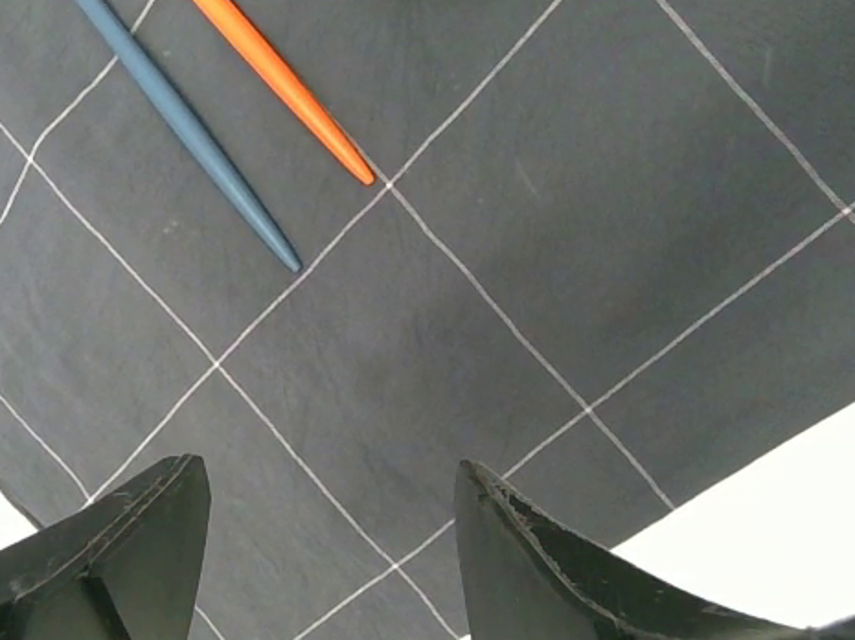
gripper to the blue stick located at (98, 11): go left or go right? Left.
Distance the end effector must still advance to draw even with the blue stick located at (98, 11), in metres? 0.162 m.
